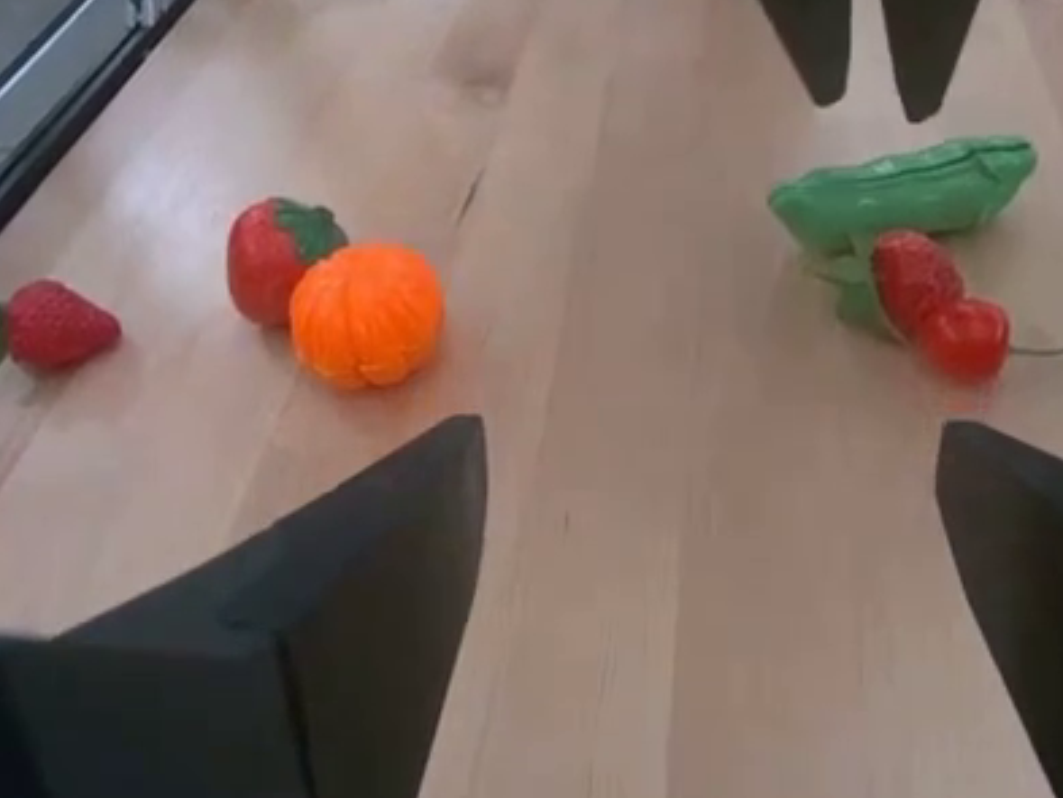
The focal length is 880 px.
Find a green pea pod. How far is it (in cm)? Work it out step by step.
Location: (939, 190)
Edge pixels: (781, 223), (1035, 169)
Size in pixels = sqrt((1035 - 781)^2 + (223 - 169)^2) = 260 px
True size ≈ 9.1 cm
Depth = focal length * true size / size in pixels = 880 * 9.1 / 260 = 30.8 cm
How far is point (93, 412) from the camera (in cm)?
32.3
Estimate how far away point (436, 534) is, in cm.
7.8
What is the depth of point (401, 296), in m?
0.294
